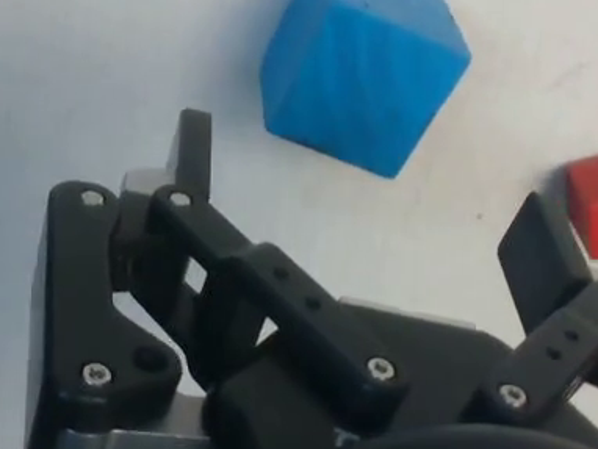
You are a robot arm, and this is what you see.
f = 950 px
Looking at this photo, is point <22, 218> farther from the camera than point <385, 97>? -> yep
Taking 10 cm as the threshold, is point <359, 5> beyond it from the camera? -> yep
Say whether point <370, 19> is located less than 50 cm from the camera that shot this. -> yep
How far apart, point to point, are point <22, 218> and point <385, 97>? -> ~16.6 cm
Point <82, 72> is how far from the camera? -> ~35.7 cm
Check: point <280, 238> nearer than 90 cm to camera? -> yep
